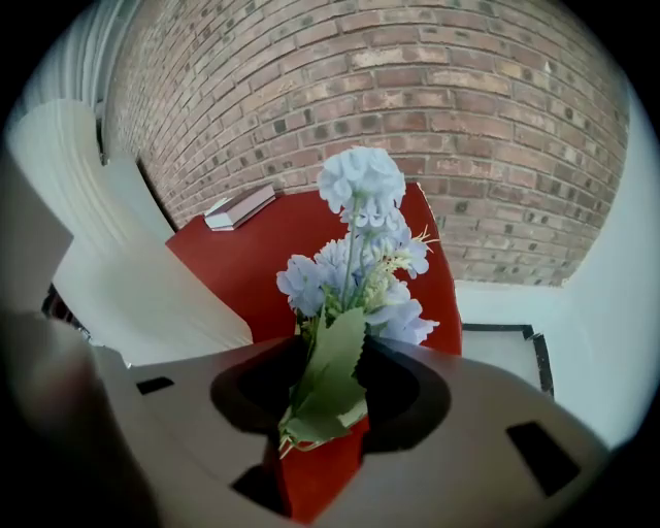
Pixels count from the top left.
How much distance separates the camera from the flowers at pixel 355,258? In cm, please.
It's 9.8 centimeters away.

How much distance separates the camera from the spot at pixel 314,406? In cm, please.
It's 7.1 centimeters away.

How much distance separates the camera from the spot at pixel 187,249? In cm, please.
It's 44.1 centimeters away.

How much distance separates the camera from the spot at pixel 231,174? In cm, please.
It's 55.4 centimeters away.

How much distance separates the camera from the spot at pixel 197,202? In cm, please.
It's 75.6 centimeters away.

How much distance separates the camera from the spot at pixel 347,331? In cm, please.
It's 7.9 centimeters away.

